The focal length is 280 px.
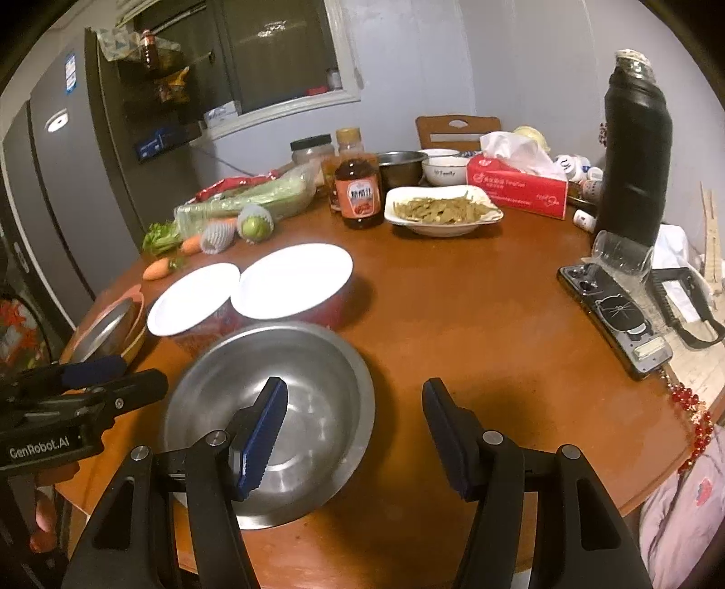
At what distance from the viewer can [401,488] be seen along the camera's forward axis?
140mm

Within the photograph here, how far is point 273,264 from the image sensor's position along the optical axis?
0.267 metres

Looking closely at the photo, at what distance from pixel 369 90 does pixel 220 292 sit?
134.5 centimetres

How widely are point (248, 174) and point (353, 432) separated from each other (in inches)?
59.61

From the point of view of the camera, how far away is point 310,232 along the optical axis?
0.432 m

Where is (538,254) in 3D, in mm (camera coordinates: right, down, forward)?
(225, -69, 293)

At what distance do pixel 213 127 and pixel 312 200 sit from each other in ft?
3.597

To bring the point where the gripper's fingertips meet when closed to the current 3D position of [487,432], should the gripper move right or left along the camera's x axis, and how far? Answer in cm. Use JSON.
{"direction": "right", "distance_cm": 4.0}

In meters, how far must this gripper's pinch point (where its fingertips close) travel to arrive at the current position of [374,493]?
0.073

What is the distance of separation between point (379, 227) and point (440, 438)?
1.174 feet

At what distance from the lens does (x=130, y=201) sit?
729 millimetres

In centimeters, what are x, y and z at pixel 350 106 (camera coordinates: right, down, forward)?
(-3.5, -100.1, 111.5)

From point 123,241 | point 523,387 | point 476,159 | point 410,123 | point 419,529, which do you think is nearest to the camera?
point 419,529

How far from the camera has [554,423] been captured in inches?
5.70

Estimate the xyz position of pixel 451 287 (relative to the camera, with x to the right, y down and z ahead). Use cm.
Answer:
(9.4, -2.2, 27.1)

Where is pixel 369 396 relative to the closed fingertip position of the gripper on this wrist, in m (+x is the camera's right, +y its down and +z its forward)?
(0.006, 0.010, 0.016)

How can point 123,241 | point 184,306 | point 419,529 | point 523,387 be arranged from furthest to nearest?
point 123,241 → point 184,306 → point 523,387 → point 419,529

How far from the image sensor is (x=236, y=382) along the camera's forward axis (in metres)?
0.198

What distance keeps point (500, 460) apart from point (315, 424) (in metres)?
0.141

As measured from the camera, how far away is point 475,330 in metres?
0.224

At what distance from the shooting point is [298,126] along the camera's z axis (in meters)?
1.161

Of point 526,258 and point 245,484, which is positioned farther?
point 526,258

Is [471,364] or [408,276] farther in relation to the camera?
[408,276]

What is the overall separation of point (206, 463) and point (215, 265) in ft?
0.850

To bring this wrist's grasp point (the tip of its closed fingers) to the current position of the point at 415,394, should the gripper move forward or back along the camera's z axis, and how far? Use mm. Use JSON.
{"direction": "forward", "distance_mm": 59}

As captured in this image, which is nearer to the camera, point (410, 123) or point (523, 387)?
point (523, 387)

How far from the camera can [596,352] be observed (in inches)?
6.86
